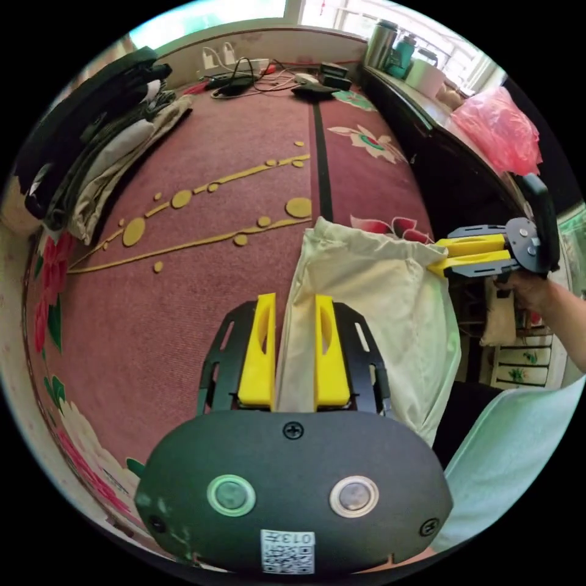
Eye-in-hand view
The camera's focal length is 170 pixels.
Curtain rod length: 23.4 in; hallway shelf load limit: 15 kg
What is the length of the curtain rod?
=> 23.4 in
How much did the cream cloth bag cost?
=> The photo can't show its price.
What's the z-distance of the maroon bedspread near (182, 263) from the camera?
=> The scene depth at the maroon bedspread near (182, 263) is 18.3 cm.
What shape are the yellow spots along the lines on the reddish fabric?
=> They are round or slightly oval.
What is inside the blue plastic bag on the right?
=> The plastic bag is pink, not blue; its contents aren't clear.
